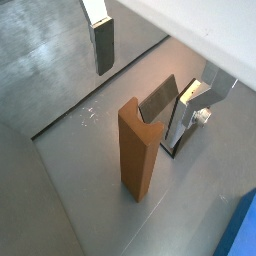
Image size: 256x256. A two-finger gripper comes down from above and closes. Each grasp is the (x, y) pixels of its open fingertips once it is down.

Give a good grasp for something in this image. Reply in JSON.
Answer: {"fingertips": [[116, 163], [165, 126]]}

